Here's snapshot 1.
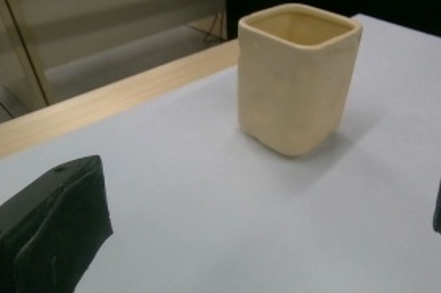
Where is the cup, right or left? right
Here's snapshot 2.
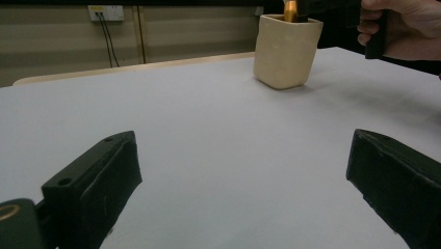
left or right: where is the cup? right
